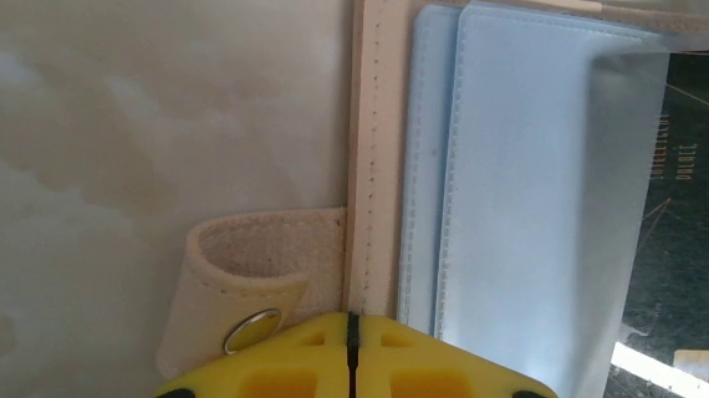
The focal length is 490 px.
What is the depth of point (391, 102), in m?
0.089
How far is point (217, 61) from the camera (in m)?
0.077
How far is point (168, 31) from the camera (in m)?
0.073
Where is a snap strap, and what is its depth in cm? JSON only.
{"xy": [253, 287], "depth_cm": 7.6}
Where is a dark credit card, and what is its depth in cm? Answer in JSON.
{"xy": [700, 219], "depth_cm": 10.7}
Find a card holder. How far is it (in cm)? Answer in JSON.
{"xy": [375, 144], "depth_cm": 8.9}
